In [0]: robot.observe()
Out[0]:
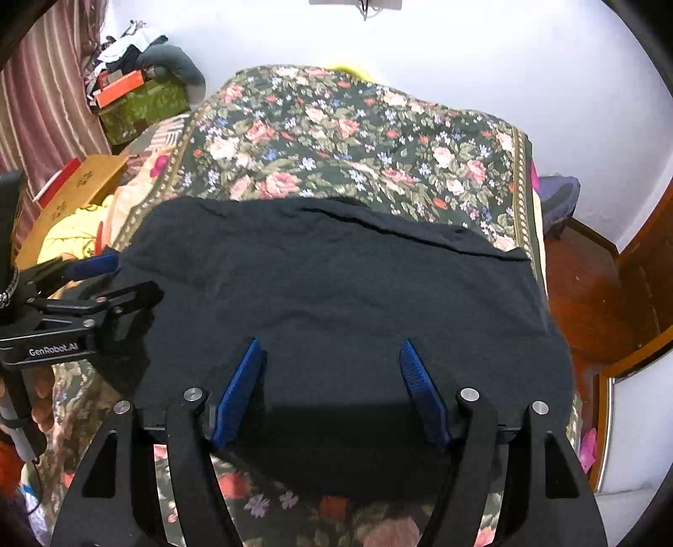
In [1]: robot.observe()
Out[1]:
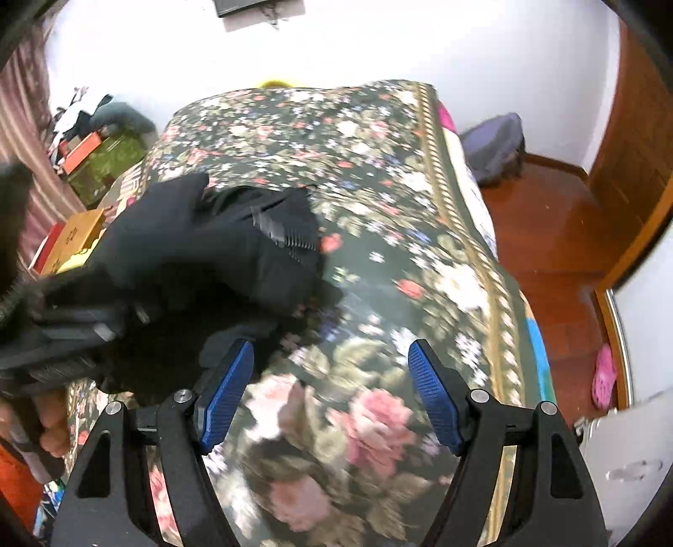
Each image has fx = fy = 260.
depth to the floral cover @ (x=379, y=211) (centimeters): 29.1
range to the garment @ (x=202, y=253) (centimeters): 15.4
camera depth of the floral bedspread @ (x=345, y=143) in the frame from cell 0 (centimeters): 41.6
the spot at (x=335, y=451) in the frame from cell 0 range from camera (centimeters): 10.3
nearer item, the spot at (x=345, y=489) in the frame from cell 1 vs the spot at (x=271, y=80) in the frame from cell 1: spot at (x=345, y=489) in the frame from cell 1
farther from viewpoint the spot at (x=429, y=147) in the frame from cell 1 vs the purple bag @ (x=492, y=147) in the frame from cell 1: purple bag @ (x=492, y=147) in the frame from cell 1
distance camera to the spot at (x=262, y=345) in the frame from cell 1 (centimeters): 18.4
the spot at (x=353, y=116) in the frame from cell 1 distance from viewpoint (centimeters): 49.9
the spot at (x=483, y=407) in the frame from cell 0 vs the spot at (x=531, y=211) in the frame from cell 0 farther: spot at (x=531, y=211) in the frame from cell 0
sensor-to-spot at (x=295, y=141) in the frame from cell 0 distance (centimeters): 37.6
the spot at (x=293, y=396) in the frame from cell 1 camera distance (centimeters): 15.4
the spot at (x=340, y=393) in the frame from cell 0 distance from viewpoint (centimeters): 11.0
